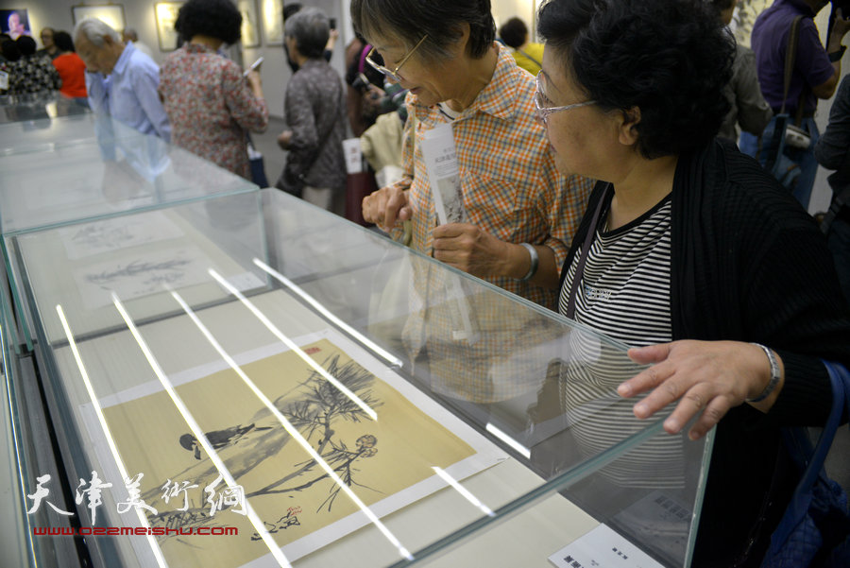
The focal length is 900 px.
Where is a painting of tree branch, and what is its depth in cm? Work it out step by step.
Position in the image: (277, 453)
Edge pixels: (132, 473), (472, 447)
Apparent size = √((472 − 132)² + (473 − 447)²) = 341 px
Physical size ≈ 43.3 cm
Depth = focal length × physical size ÷ apparent size = 900 × 43.3 ÷ 341 = 114.3 cm
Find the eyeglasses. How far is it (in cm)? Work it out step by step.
Position in the image: (399, 66)
Edge pixels: (377, 69), (427, 36)
Apparent size = √((427 − 377)² + (69 − 36)²) = 60 px
Physical size ≈ 10.4 cm
Depth = focal length × physical size ÷ apparent size = 900 × 10.4 ÷ 60 = 156.0 cm
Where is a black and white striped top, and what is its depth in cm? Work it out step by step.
Position in the image: (635, 323)
Edge pixels: (620, 485), (623, 227)
Apparent size = √((623 − 620)² + (485 − 227)²) = 258 px
Physical size ≈ 36.0 cm
Depth = focal length × physical size ÷ apparent size = 900 × 36.0 ÷ 258 = 125.6 cm
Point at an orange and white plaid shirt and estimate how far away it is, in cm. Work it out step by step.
Position in the image: (501, 211)
Edge pixels: (475, 401), (503, 49)
Apparent size = √((503 − 475)² + (401 − 49)²) = 353 px
Physical size ≈ 60.8 cm
Depth = focal length × physical size ÷ apparent size = 900 × 60.8 ÷ 353 = 155.0 cm
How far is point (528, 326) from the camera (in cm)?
123.9
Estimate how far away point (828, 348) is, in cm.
113.3
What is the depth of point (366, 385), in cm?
127.7
